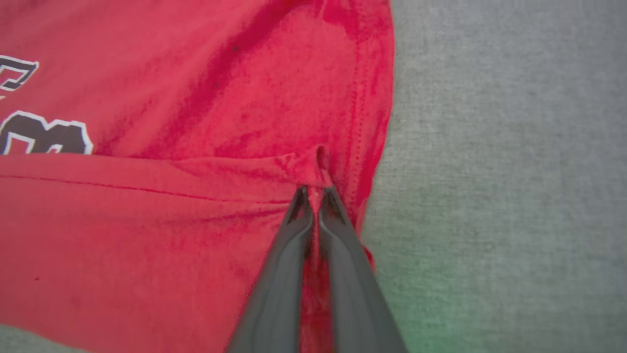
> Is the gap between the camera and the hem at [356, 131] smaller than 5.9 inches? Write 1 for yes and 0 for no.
1
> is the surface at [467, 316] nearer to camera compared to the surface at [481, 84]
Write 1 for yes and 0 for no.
1
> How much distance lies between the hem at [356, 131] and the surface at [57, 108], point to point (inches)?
6.6 inches
